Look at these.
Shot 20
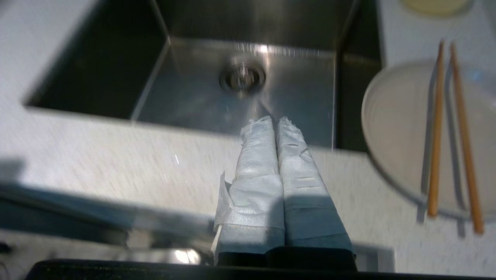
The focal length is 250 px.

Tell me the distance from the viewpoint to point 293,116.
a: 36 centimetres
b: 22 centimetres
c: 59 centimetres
c
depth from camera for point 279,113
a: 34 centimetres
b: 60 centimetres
b
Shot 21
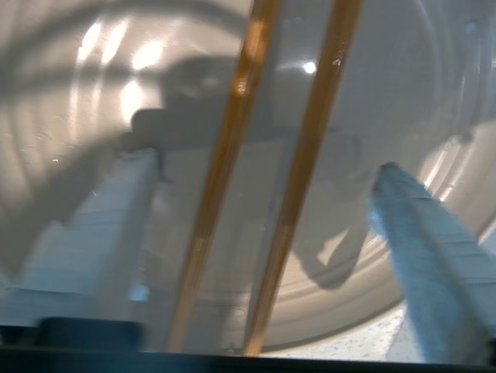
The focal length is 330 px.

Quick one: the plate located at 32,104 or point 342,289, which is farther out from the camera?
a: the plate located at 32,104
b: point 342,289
b
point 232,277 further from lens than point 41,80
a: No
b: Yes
b
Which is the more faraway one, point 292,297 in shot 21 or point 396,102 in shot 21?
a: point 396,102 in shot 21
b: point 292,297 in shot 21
b
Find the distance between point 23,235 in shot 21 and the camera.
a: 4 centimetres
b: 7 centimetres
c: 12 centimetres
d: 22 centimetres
c
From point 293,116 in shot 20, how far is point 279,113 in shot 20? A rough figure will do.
4 centimetres
